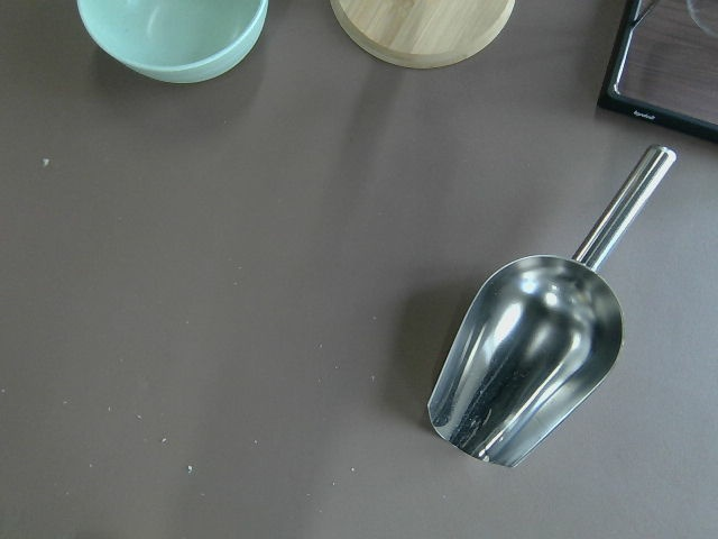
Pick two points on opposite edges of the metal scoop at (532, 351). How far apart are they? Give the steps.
Physical size ≈ 22.1 cm
Edges: (474, 457), (635, 167)
Apparent size = sqrt((635 - 474)^2 + (457 - 167)^2) = 332 px
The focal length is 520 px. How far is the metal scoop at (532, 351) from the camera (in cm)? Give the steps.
Depth = focal length * physical size / apparent size = 520 * 22.1 / 332 = 34.6 cm
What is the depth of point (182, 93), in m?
0.407
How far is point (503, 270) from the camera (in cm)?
34.3
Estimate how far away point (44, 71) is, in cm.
41.1
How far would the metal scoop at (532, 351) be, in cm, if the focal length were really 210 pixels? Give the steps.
Depth = focal length * physical size / apparent size = 210 * 22.1 / 332 = 14.0 cm
